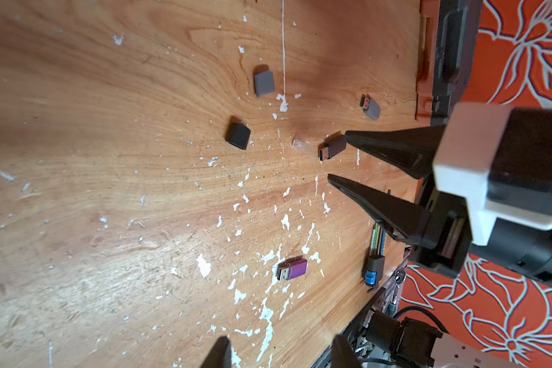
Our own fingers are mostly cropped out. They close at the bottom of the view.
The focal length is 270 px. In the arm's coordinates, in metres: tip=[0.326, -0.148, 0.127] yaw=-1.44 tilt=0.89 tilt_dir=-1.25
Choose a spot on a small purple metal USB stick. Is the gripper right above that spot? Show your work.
Small purple metal USB stick: pixel (292, 268)
Where the gripper would land: (141, 249)
Gap right in the image ≈ 0.142 m
Gap up in the image ≈ -0.077 m
Image right, in the arm's axes = (cos(yaw), sin(yaw)) = (cos(-1.44), sin(-1.44)) = (0.130, -0.991)
Image up, in the arm's axes = (-sin(yaw), cos(yaw)) = (0.991, 0.130)
Move = gap right · image right + gap up · image up = 0.142 · (0.130, -0.991) + (-0.077) · (0.991, 0.130) = (-0.058, -0.151) m
Goal = tip + move = (0.326, -0.148) + (-0.058, -0.151) = (0.268, -0.299) m
Length of the move = √((-0.058)² + (-0.151)²) = 0.162 m
Lined up (within 0.02 m)? 0.162 ≥ 0.02, so no
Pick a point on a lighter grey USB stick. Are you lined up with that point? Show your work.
Lighter grey USB stick: pixel (370, 107)
Where the gripper would land: (141, 249)
Gap right in the image ≈ 0.297 m
Gap up in the image ≈ 0.074 m
Image right, in the arm's axes = (cos(yaw), sin(yaw)) = (cos(-1.44), sin(-1.44)) = (0.130, -0.991)
Image up, in the arm's axes = (-sin(yaw), cos(yaw)) = (0.991, 0.130)
Move = gap right · image right + gap up · image up = 0.297 · (0.130, -0.991) + 0.074 · (0.991, 0.130) = (0.112, -0.285) m
Goal = tip + move = (0.326, -0.148) + (0.112, -0.285) = (0.438, -0.433) m
Length of the move = √(0.112² + (-0.285)²) = 0.306 m
Lined up (within 0.02 m)? 0.306 ≥ 0.02, so no
